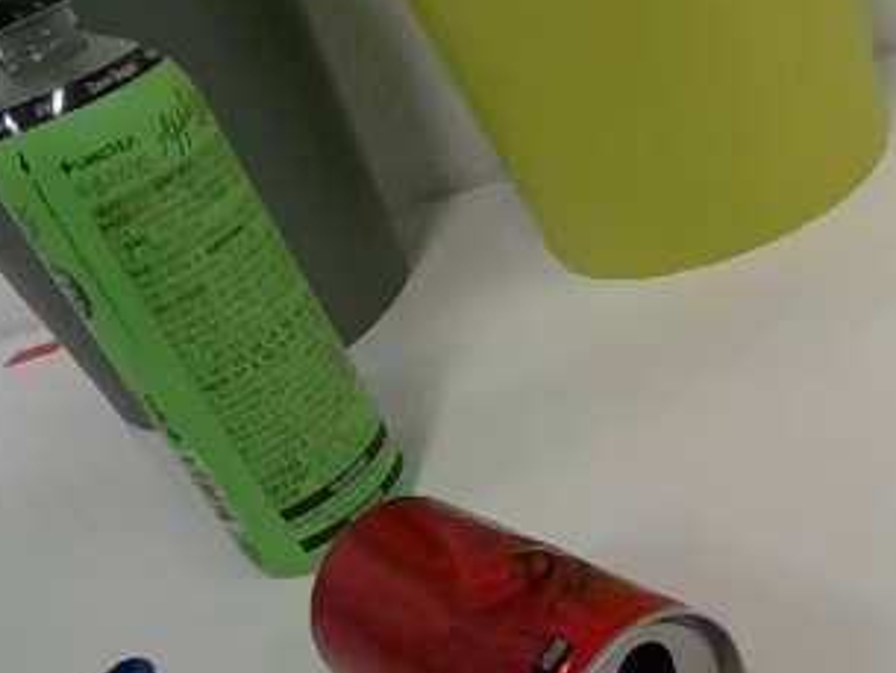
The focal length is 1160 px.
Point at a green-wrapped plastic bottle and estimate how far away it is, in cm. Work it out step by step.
Pixel: (118, 177)
Edge pixels: (74, 303), (251, 182)
Size in pixels = √((251 - 74)² + (303 - 182)²) = 214 px
True size ≈ 6.2 cm
Depth = focal length · true size / size in pixels = 1160 · 6.2 / 214 = 33.6 cm
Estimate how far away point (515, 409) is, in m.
0.420
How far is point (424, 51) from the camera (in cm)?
61.2
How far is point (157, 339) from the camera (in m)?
0.334
